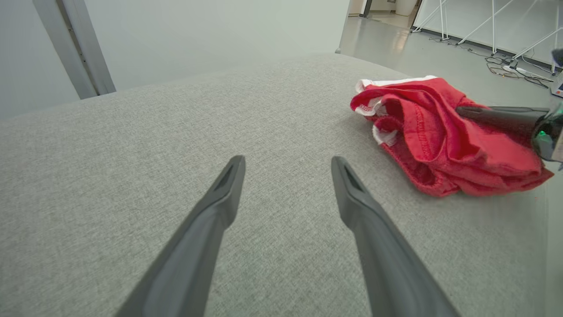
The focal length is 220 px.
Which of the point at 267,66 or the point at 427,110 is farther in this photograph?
the point at 267,66

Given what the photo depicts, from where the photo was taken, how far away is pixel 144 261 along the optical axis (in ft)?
0.384

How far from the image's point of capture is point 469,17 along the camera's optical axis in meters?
2.831

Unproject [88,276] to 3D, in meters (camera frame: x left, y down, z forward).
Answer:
(0.102, 0.066, 0.107)

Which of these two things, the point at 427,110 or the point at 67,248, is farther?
the point at 427,110

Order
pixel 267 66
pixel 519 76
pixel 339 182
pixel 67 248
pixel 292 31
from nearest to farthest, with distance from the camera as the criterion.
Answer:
pixel 339 182 → pixel 67 248 → pixel 267 66 → pixel 292 31 → pixel 519 76

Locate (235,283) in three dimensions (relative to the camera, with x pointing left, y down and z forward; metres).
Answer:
(0.025, 0.072, 0.116)

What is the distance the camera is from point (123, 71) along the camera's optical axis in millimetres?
512

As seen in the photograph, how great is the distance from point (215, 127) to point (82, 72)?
470 millimetres

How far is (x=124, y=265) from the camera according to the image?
114 mm

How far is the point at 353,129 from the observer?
248mm

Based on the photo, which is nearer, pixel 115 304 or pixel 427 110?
pixel 115 304

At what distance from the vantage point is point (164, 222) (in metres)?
0.135

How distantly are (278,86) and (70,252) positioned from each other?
277 mm

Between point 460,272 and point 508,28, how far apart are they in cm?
417.9

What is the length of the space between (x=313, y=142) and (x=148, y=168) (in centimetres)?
14.7

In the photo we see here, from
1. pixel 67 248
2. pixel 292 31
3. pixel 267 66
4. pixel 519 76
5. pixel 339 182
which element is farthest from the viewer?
pixel 519 76

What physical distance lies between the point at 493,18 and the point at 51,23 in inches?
167.79

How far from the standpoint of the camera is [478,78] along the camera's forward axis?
1.992m

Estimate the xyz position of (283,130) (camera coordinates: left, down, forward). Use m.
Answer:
(-0.002, -0.023, 0.226)

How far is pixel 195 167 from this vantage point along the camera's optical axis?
173 mm

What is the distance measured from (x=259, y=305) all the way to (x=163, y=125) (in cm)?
18.1

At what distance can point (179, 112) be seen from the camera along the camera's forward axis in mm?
232
